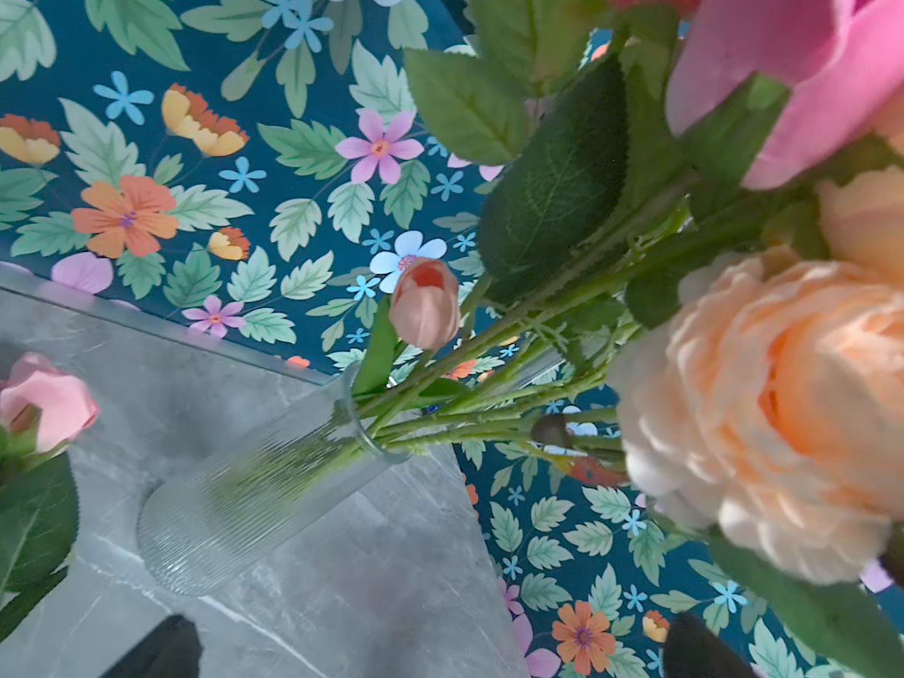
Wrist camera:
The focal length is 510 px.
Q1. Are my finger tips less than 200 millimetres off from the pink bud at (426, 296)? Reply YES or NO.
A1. YES

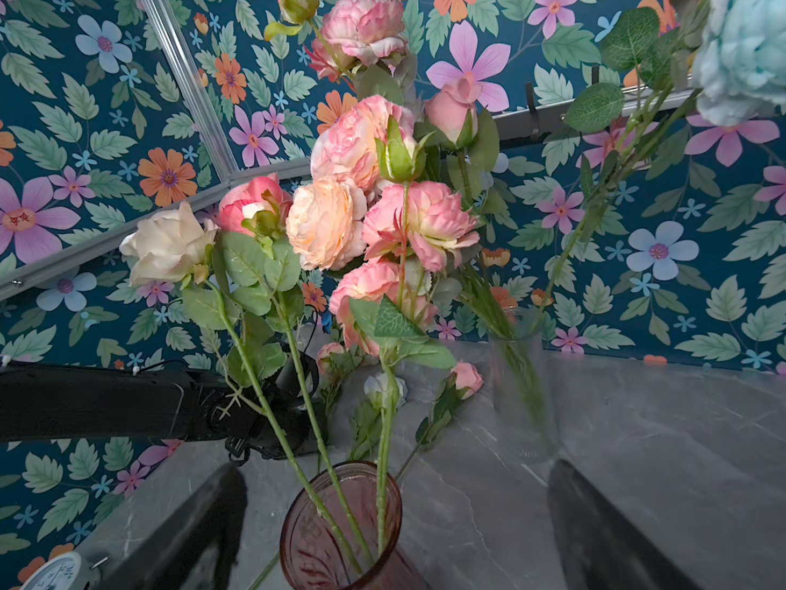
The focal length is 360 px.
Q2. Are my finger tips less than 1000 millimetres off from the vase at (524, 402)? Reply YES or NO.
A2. YES

